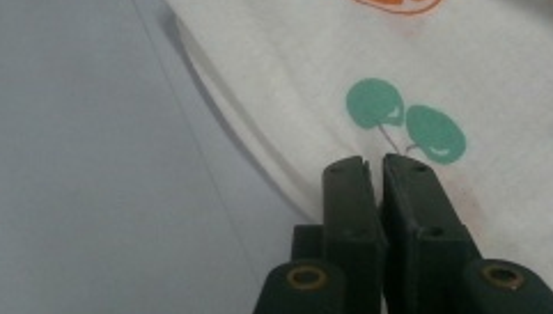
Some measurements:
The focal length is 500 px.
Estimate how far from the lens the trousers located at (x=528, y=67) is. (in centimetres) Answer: around 10.9 cm
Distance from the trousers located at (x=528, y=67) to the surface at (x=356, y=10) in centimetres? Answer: around 4.4 cm
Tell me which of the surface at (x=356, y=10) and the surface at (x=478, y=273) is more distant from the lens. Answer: the surface at (x=356, y=10)
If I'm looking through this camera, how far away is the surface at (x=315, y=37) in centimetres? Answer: around 12.2 cm
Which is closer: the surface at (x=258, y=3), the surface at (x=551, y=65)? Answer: the surface at (x=551, y=65)
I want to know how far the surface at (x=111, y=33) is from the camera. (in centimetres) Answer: around 14.7 cm
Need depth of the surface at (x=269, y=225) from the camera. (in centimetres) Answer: around 11.6 cm
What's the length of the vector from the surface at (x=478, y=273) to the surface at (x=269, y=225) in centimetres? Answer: around 5.8 cm
